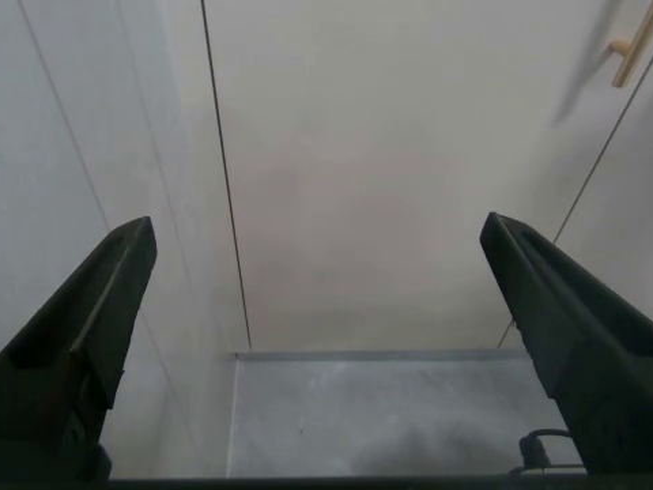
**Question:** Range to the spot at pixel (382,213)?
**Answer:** Looking through the camera, the spot at pixel (382,213) is about 21.1 inches away.

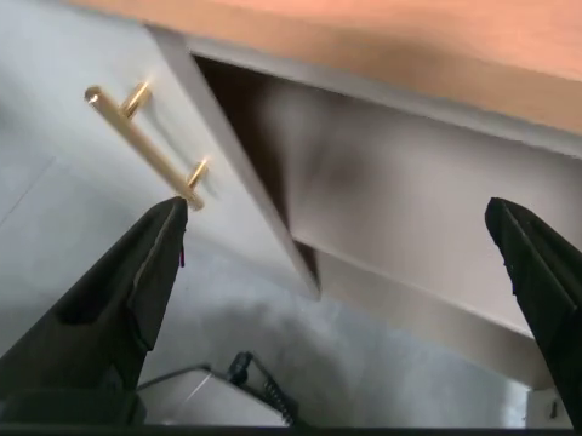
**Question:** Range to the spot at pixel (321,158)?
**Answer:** Looking through the camera, the spot at pixel (321,158) is about 20.6 inches away.

